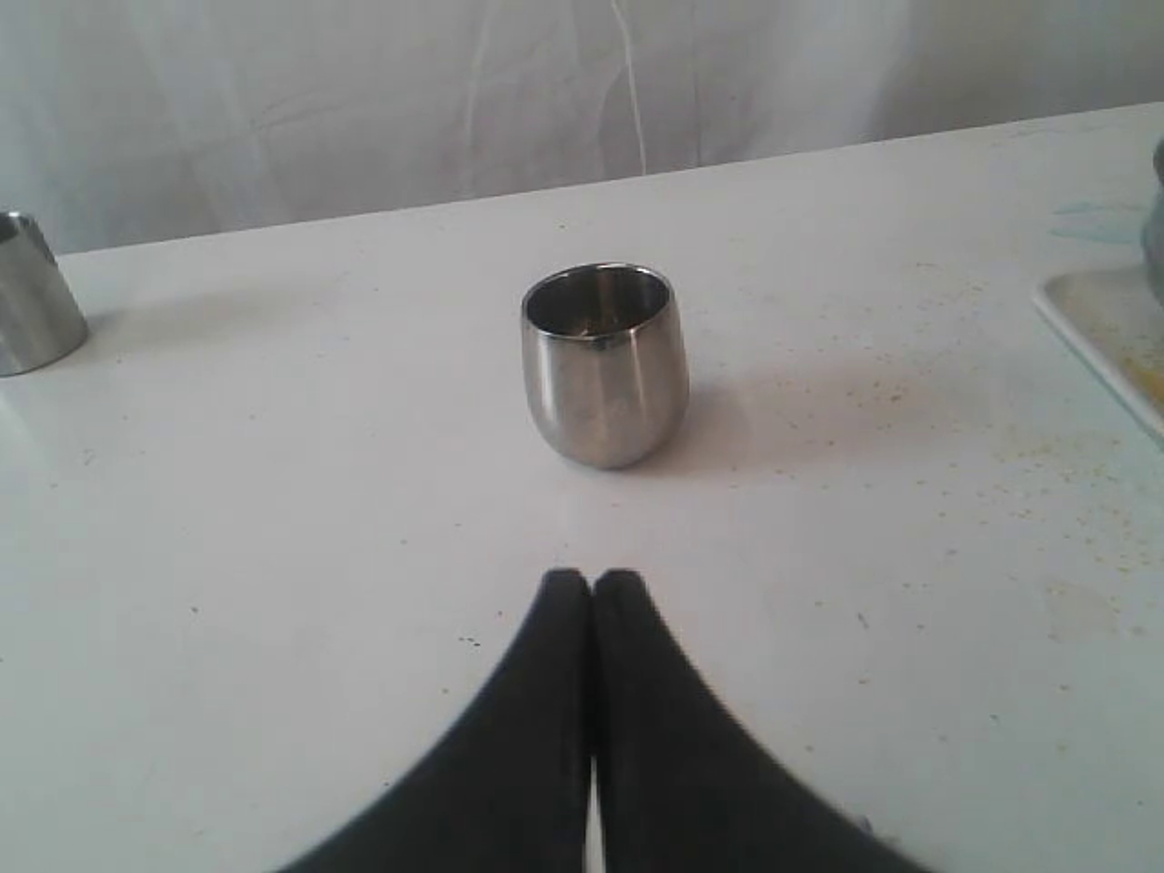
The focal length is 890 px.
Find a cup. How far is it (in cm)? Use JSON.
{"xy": [604, 359], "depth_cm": 36.0}
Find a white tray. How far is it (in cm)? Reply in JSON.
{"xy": [1104, 310], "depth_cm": 45.9}
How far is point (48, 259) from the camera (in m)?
0.544
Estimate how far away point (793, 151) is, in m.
0.760
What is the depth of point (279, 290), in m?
0.616
